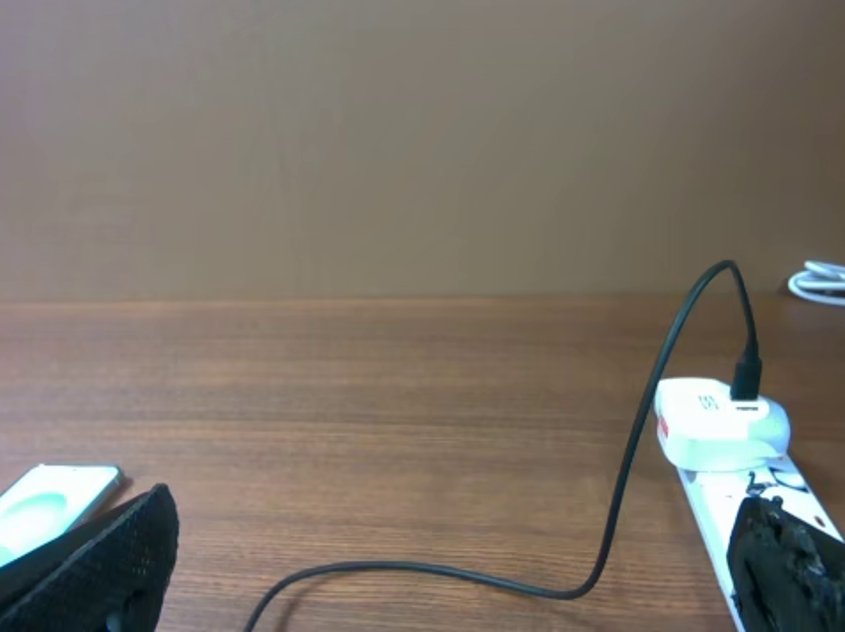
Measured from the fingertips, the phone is 15.0 inches away.
